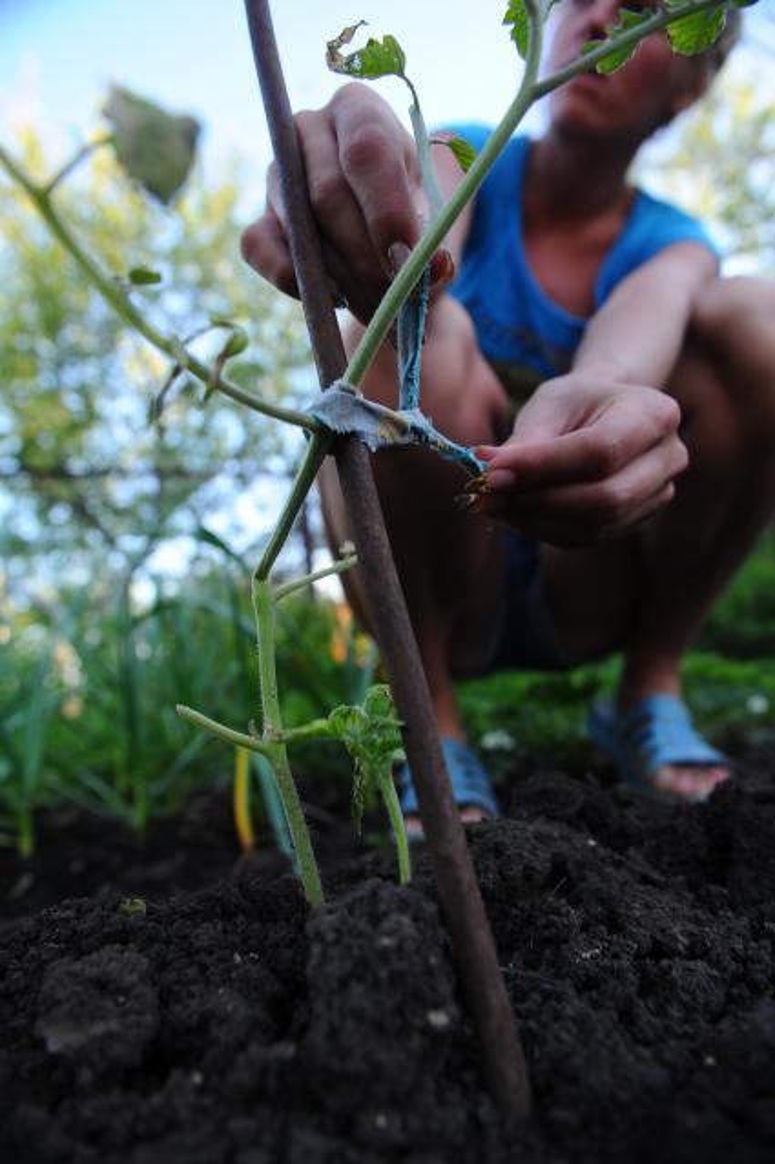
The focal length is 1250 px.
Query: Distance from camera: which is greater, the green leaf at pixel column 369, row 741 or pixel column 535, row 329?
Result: Pixel column 535, row 329.
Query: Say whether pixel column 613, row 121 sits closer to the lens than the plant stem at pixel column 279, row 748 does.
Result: No.
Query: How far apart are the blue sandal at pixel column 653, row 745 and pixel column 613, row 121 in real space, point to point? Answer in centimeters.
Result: 65.3 cm.
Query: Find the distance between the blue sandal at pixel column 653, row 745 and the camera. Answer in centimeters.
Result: 125.3 cm.
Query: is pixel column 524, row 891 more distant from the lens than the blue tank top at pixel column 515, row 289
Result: No.
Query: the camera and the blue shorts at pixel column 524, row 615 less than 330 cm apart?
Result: Yes.
